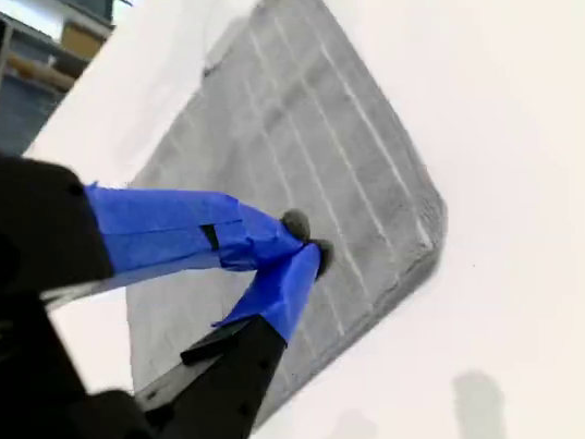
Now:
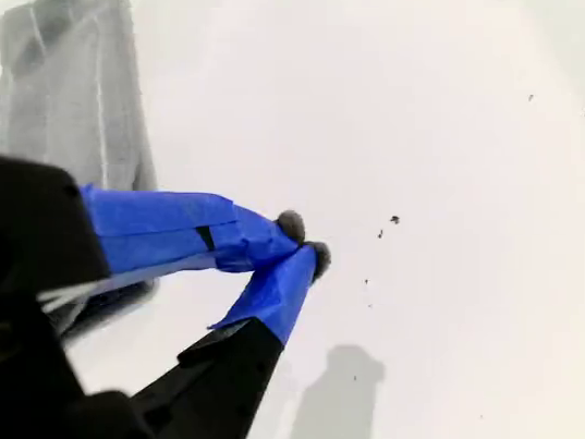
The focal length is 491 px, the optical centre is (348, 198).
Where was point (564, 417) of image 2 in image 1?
out of view
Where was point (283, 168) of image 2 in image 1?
[491, 213]
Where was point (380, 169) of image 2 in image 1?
out of view
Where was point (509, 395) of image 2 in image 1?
out of view
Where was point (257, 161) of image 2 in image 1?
[459, 209]
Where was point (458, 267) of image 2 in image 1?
out of view
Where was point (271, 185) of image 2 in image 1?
[484, 233]
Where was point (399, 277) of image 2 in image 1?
out of view
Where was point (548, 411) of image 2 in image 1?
out of view
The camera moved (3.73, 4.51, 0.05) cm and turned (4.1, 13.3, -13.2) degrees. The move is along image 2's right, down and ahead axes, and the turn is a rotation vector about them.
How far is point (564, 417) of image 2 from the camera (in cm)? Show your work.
In image 1: out of view, so can't triangulate
Depth by eye ≈ 14.5 cm
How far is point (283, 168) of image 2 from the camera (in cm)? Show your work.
In image 1: (491, 213)
Lens distortion: small
Without the rotation = (491, 213) rotated by (-4.1, -13.3, 13.2) degrees = (364, 265)
Shift in y = 265 - 168 = 97 px
Pixels from centre = 265 - 198 = 67 px
Depth = (focal length × move down - pixels from centre × move ahead) / shift = (491 × 4.51 - 67 × 0.05) / 97 = (2214.41 - 3.35) / 97 = 2211.06 / 97 = 22.8 cm
